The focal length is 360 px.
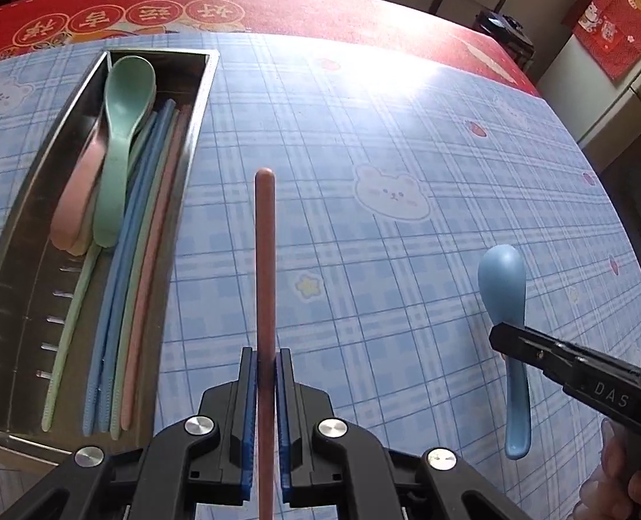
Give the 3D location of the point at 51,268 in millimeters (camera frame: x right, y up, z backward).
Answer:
(-154, -4, -163)

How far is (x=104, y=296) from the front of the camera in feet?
0.540

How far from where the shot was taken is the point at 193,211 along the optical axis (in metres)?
0.210

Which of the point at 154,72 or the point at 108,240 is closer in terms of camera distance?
the point at 108,240

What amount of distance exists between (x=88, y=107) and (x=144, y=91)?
0.043 m

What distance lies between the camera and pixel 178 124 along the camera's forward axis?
230 millimetres

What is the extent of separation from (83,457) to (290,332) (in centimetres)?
14.5

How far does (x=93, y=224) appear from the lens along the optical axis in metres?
0.168

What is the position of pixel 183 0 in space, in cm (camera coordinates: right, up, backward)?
(-15.8, 33.4, -33.9)

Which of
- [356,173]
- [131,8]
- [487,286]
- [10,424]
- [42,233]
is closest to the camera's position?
[10,424]

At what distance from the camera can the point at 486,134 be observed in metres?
0.370

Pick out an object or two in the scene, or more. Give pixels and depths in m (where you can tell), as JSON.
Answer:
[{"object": "red mat", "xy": [324, 8], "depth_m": 0.413}, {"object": "pink chopstick", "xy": [264, 251]}, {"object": "blue spoon", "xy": [504, 280], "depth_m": 0.212}, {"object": "white cabinet", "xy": [581, 82]}, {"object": "green spoon", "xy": [118, 136], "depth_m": 0.185}, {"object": "pink spoon", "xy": [79, 194], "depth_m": 0.164}]

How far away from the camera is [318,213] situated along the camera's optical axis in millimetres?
238

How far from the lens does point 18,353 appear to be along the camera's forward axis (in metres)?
0.136

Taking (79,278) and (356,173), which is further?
(356,173)

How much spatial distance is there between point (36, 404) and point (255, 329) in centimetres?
12.9

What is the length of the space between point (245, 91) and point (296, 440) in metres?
0.280

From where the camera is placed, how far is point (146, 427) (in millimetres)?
116
